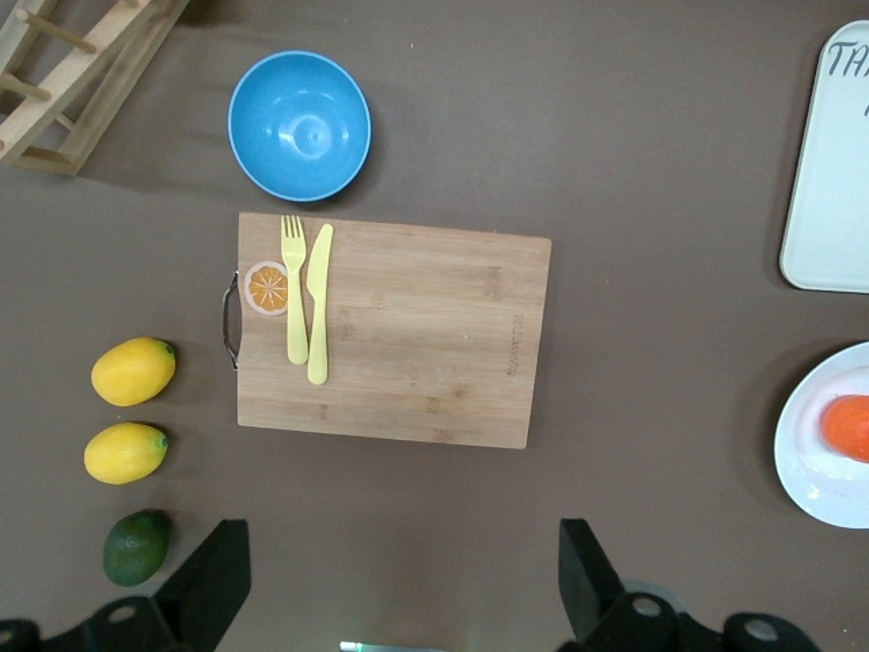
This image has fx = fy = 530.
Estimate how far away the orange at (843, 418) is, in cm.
57.5
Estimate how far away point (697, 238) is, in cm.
56.5
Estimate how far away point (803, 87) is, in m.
0.536
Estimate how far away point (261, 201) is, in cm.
55.8
